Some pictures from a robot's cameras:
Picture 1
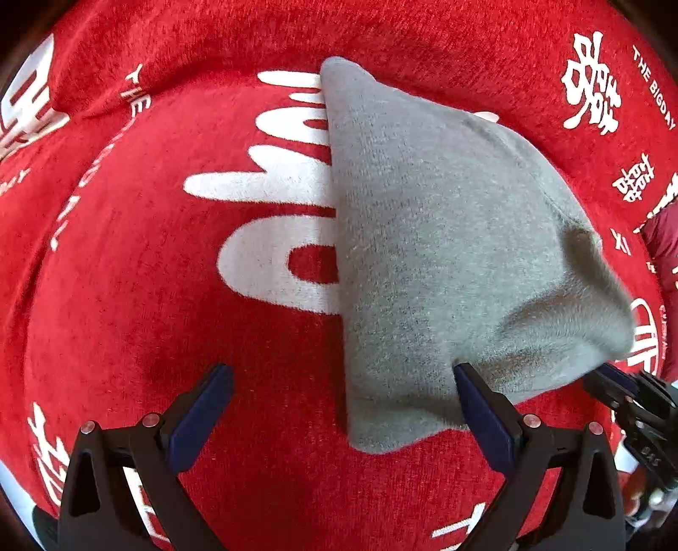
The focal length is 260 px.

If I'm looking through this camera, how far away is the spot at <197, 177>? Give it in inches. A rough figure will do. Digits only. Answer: 6
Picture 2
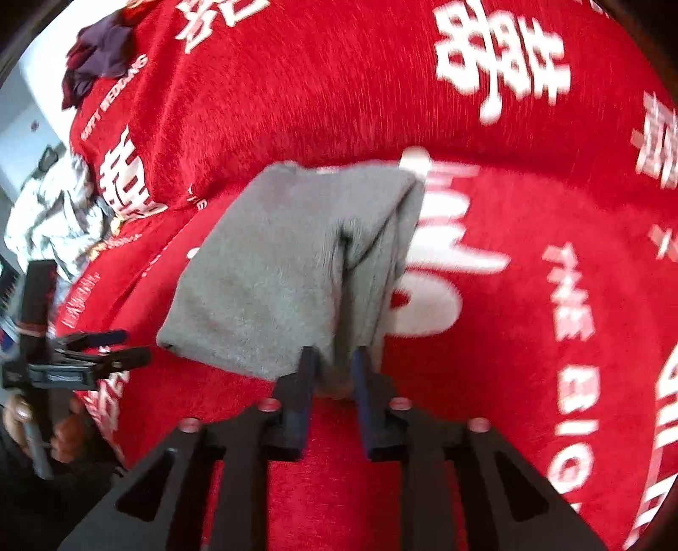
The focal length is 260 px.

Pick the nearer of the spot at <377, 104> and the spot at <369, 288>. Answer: spot at <369, 288>
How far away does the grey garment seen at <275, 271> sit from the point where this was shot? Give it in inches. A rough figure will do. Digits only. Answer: 8
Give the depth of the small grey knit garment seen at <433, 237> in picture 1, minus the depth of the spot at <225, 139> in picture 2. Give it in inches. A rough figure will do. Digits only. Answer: -9
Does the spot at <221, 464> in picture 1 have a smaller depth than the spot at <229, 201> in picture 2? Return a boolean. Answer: true
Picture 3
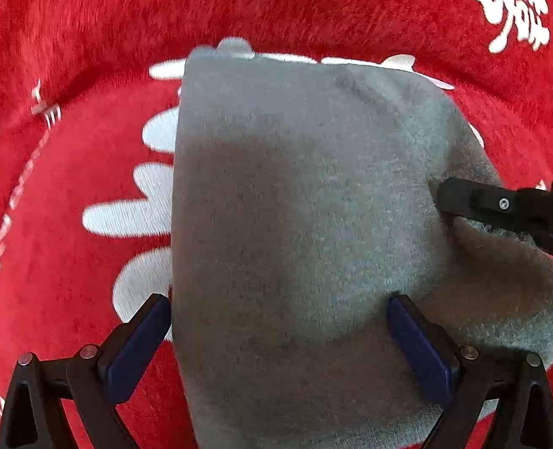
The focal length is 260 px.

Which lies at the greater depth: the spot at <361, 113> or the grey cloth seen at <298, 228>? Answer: spot at <361, 113>
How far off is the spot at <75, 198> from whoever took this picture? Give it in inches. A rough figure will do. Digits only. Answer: 6
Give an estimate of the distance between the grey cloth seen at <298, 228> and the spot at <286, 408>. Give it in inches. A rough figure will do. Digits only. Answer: 3
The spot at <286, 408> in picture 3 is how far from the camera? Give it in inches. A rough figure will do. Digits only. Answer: 3
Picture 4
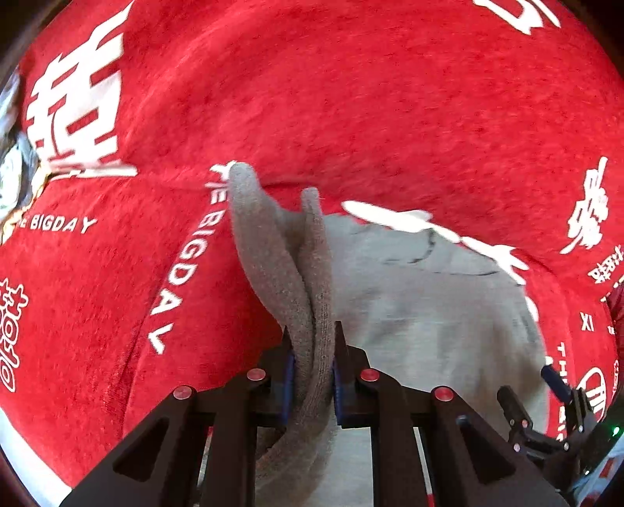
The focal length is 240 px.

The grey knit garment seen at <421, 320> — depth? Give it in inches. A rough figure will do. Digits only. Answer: 8
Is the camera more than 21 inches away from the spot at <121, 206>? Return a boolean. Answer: false
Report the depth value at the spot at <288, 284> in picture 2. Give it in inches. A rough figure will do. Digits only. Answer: 7
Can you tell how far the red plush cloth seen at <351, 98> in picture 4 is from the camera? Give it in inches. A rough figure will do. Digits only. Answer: 7
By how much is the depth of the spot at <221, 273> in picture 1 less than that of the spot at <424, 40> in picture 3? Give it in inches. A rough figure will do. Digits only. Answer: 3
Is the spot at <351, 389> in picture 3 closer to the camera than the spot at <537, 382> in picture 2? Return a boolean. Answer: true
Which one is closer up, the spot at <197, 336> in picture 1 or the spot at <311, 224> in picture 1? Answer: spot at <197, 336> in picture 1
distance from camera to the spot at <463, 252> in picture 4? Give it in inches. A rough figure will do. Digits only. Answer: 10
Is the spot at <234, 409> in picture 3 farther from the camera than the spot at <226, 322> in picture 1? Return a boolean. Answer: false
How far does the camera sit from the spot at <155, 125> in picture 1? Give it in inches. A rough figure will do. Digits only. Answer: 7
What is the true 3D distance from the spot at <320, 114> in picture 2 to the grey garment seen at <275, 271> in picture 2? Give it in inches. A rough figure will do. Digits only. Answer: 9
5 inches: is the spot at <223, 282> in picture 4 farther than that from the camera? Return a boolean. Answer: true
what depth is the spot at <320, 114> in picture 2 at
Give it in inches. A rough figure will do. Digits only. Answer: 11
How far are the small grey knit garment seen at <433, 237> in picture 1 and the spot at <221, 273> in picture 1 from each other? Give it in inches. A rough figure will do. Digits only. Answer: 4
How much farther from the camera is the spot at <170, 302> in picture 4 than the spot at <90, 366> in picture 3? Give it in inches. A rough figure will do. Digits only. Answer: 6
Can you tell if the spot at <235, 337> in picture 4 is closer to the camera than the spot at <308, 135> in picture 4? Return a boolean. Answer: true
